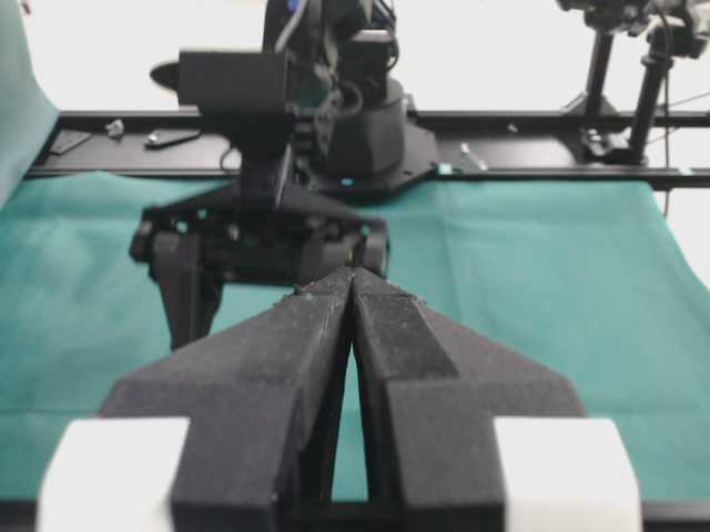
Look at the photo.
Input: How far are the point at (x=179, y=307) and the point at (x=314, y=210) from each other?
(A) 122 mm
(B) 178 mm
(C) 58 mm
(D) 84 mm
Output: D
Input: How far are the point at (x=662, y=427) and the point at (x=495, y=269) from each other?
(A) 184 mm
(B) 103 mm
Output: A
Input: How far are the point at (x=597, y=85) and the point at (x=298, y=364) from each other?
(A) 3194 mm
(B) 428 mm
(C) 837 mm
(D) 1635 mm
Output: C
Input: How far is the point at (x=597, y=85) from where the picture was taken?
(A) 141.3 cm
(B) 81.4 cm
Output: B
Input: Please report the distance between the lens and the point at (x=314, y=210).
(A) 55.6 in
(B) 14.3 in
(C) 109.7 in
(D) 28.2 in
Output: B
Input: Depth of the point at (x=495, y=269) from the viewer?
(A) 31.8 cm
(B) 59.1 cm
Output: B
